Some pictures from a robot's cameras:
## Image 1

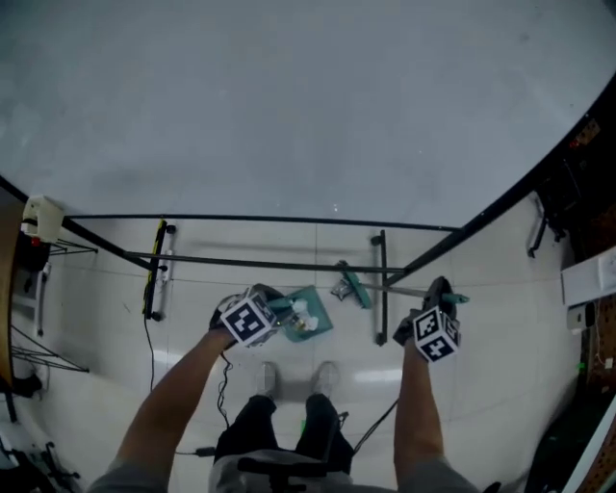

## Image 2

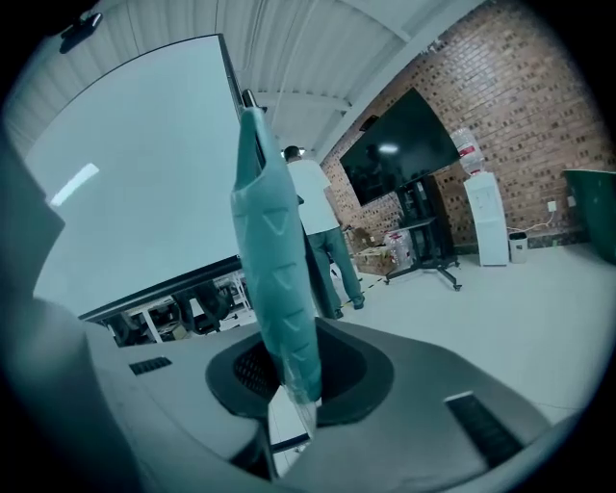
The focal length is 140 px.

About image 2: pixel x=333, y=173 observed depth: 10 ft
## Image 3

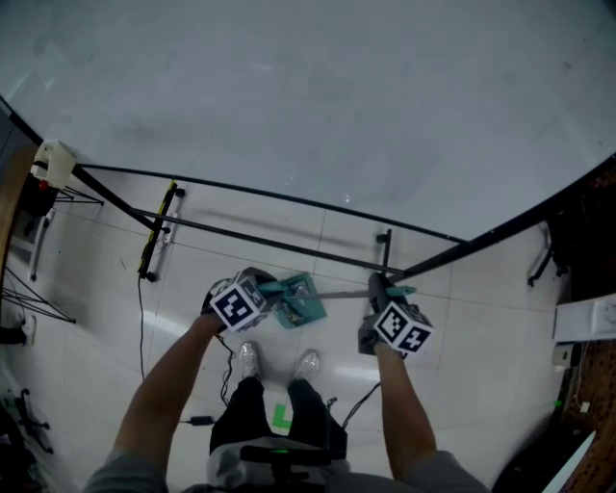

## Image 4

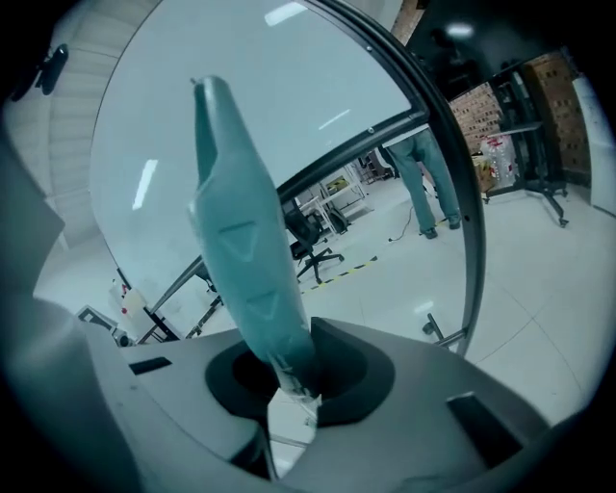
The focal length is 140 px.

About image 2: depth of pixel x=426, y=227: 4 ft
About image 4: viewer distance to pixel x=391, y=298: 3 ft
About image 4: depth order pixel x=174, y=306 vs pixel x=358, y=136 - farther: pixel x=174, y=306
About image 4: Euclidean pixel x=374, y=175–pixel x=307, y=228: 16 ft
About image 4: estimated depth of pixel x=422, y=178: 3 ft
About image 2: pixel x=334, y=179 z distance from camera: 10 ft
